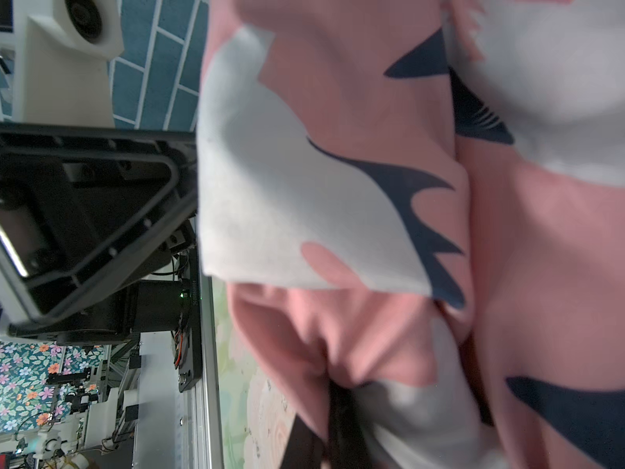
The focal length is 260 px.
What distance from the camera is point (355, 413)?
72mm

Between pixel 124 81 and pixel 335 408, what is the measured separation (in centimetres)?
55.4

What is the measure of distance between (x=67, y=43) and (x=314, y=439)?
6.32 inches

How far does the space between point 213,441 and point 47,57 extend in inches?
11.71

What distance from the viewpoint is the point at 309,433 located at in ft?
0.22

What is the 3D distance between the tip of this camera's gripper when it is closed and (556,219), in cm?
8.4

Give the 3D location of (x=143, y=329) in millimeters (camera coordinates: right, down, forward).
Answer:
(-211, 112, 331)

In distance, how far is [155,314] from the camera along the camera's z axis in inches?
12.95

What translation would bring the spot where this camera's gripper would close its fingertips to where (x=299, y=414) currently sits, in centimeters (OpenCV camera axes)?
(-0.6, -0.6, -2.1)

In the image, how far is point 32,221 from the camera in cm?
7.5

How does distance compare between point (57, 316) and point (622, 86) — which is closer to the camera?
point (622, 86)

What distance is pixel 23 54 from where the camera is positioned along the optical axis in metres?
0.10

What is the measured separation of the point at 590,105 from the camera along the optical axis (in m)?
0.05

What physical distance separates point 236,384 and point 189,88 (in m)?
0.45

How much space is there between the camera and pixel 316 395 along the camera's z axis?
0.07 meters

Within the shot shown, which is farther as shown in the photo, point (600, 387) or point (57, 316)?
point (57, 316)

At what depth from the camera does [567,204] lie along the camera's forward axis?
0.179 ft

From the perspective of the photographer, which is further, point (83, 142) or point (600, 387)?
point (83, 142)

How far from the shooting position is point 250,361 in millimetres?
214

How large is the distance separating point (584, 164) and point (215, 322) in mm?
310

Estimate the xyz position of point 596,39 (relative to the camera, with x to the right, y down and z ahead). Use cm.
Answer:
(5.5, -3.5, 5.1)

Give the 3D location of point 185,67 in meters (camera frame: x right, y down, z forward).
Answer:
(-0.205, -0.253, 0.437)

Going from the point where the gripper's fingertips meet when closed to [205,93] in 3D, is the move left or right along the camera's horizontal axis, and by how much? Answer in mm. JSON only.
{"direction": "left", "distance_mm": 25}
